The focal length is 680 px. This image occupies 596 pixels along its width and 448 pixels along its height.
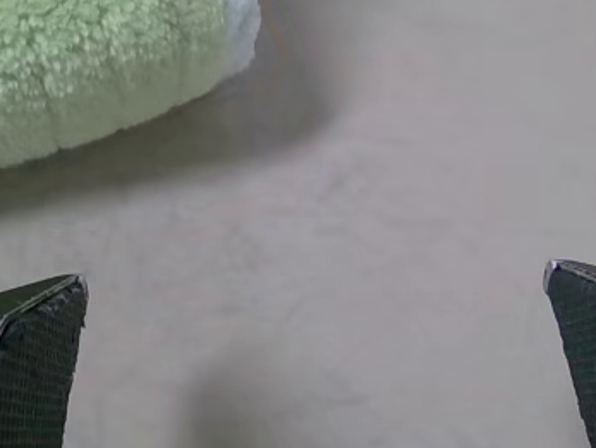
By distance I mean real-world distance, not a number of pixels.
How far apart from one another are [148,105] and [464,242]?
0.079 m

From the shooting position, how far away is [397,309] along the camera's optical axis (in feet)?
0.500

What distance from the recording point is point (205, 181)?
15.6 cm

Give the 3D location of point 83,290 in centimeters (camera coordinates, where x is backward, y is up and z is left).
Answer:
(-9.9, -1.0, 3.2)

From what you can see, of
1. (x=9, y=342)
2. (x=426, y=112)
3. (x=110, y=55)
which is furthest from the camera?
(x=426, y=112)

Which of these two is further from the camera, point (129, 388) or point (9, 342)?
point (129, 388)

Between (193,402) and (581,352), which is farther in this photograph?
(193,402)

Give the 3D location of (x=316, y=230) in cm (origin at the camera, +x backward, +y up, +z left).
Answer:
(-15.7, -0.2, -0.4)

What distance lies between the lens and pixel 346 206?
16.1 centimetres

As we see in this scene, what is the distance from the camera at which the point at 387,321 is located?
0.495 feet

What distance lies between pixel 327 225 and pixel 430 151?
0.035 metres

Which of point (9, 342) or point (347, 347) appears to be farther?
point (347, 347)

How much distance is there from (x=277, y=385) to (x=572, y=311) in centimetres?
6.4

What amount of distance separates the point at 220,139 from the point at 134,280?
0.040m

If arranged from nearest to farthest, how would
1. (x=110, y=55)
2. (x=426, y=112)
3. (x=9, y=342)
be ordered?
(x=9, y=342)
(x=110, y=55)
(x=426, y=112)

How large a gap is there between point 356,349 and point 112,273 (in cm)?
5.5

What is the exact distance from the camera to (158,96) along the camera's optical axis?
0.468 feet

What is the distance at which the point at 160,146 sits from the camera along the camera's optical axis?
0.156 meters

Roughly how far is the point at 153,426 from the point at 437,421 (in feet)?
0.193

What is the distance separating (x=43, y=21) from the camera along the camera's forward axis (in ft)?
0.400

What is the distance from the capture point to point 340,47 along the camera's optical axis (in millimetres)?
178

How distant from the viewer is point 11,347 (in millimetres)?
70

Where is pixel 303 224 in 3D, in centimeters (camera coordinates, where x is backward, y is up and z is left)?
(-15.7, 0.0, -0.1)
